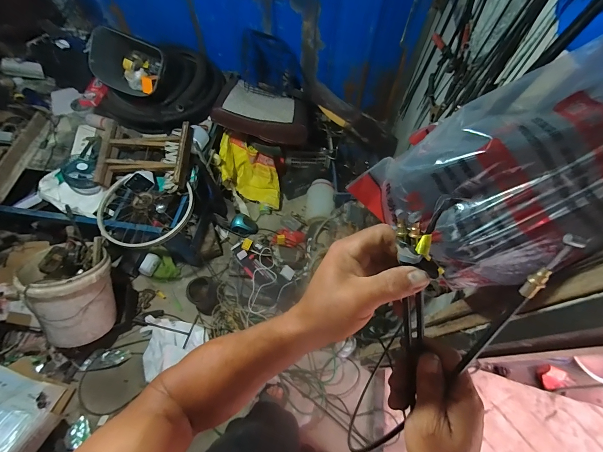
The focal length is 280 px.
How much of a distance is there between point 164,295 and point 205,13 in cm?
171.1

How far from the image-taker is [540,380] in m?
1.798

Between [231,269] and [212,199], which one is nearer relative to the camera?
[231,269]

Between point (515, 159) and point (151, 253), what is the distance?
5.445ft

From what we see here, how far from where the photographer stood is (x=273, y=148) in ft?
5.211

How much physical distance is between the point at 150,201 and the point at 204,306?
1.888 ft

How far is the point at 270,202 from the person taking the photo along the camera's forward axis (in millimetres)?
1773

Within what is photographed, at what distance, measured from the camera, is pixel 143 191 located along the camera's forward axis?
131.2 centimetres

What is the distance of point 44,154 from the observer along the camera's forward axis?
1.543 metres

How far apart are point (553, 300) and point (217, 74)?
1.883 meters

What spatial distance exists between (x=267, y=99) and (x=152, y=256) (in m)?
1.111

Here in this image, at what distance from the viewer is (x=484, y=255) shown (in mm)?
340

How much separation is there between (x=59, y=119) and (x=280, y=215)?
1.376 m

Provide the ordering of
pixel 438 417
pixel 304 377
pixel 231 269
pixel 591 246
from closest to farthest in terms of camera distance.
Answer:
pixel 438 417 < pixel 591 246 < pixel 304 377 < pixel 231 269

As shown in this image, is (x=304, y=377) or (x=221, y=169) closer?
(x=304, y=377)

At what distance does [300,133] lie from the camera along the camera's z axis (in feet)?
5.247

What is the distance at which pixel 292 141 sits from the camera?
1604mm

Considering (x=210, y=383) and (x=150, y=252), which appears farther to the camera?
(x=150, y=252)

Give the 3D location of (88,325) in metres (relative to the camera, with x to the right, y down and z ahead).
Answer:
(-0.930, 0.436, 1.242)

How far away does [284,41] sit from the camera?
1.703 meters

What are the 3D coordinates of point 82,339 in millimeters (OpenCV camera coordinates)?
(-960, 497, 1247)

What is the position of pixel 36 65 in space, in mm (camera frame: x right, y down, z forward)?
(-1737, -1053, 1867)

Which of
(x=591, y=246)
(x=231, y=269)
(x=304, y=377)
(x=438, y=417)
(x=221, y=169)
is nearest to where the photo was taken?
(x=438, y=417)
